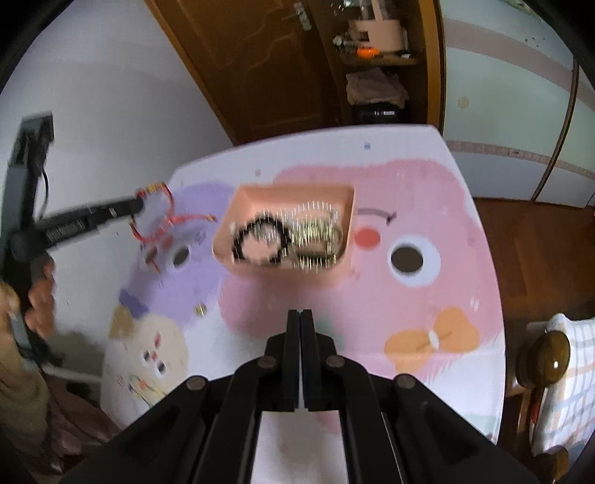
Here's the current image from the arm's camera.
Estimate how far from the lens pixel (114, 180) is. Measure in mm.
732
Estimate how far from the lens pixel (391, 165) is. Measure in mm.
331
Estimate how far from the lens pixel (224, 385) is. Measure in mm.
69
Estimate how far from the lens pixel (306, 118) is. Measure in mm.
1364
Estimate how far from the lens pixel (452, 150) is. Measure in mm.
735
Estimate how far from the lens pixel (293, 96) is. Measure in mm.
1217
